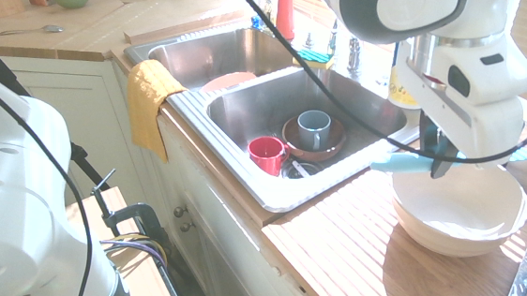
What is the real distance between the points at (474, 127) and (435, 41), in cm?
9.1
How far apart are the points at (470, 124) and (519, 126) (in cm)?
4.3
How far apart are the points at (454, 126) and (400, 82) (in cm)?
12.9
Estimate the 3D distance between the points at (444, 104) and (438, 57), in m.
0.07
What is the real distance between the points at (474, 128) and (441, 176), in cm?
16.2
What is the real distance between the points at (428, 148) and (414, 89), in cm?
8.4
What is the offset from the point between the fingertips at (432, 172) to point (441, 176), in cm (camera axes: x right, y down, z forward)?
0.6, 0.3, -1.6
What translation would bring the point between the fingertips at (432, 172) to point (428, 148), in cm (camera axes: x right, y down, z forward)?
-1.4, -3.5, -2.1
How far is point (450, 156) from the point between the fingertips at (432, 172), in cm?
5.4
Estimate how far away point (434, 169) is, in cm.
48.2
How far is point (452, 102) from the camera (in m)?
0.40
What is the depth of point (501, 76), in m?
0.34
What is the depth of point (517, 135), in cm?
35.5
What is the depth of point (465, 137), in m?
0.38
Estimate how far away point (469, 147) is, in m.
0.38
